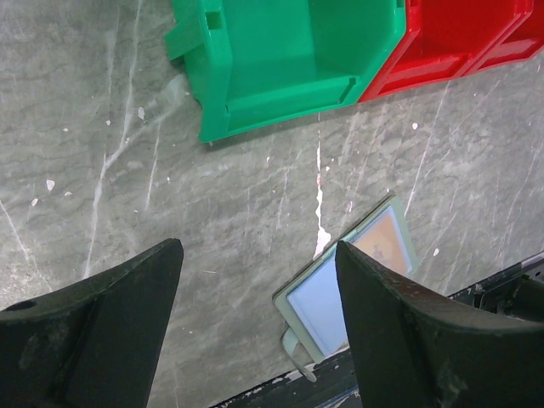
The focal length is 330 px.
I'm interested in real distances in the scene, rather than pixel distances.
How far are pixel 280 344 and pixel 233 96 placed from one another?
22.8cm

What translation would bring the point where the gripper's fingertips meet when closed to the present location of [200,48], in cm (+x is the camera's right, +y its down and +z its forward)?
(-3.5, -9.4, 0.8)

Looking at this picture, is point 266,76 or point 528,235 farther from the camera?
point 528,235

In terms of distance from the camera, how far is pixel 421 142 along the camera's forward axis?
13.22 inches

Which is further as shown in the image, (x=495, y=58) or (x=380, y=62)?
(x=495, y=58)

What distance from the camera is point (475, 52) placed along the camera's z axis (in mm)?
265

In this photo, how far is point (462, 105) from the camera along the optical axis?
1.165ft

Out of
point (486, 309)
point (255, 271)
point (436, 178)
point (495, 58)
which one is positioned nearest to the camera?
point (255, 271)

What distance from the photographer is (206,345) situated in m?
0.27

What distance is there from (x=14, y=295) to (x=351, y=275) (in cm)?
19.9

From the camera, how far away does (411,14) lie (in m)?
0.19

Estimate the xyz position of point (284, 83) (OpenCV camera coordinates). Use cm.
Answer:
(0.8, -7.6, 20.7)

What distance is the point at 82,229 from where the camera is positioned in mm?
206

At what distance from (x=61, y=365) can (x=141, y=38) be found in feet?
0.62

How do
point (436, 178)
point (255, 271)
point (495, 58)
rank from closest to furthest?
point (255, 271)
point (495, 58)
point (436, 178)

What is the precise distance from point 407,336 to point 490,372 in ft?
0.08

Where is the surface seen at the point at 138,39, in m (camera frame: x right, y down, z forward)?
(-0.079, -0.099, 0.196)

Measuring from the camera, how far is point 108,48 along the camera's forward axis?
190 mm

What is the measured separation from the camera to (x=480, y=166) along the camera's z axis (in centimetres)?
39.8

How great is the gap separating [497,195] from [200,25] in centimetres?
44.4

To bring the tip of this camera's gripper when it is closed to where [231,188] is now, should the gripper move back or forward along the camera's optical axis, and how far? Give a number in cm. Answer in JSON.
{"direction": "forward", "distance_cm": 9.9}

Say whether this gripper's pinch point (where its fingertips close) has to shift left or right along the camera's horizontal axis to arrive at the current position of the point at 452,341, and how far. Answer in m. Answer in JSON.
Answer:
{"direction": "right", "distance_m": 0.029}

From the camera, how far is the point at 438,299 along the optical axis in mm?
84

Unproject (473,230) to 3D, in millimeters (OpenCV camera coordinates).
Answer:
(259, 32, 423)

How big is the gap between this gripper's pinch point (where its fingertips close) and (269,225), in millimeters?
123

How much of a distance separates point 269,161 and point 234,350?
6.48 inches

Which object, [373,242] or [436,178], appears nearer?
[373,242]
